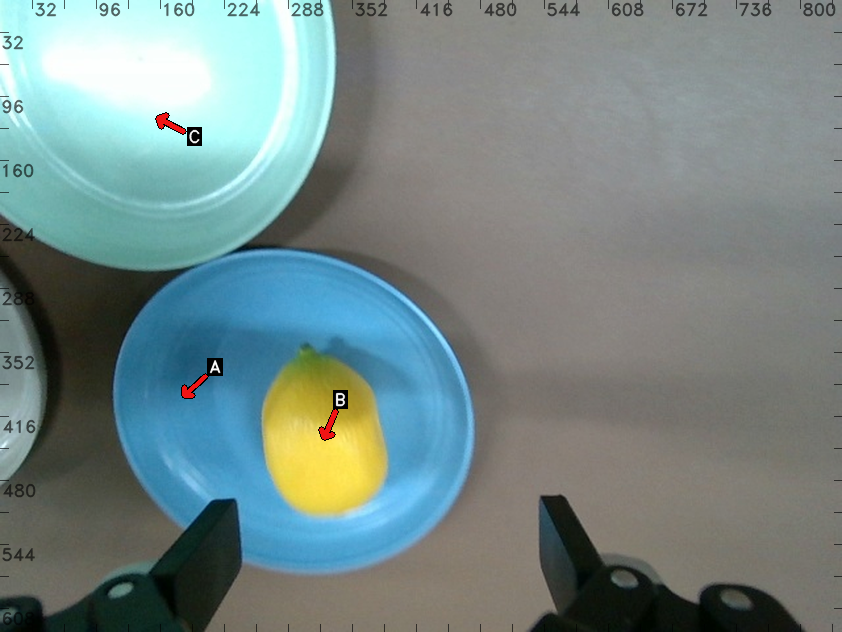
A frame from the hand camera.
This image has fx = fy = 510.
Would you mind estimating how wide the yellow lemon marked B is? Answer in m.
0.056

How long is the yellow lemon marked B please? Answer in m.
0.086

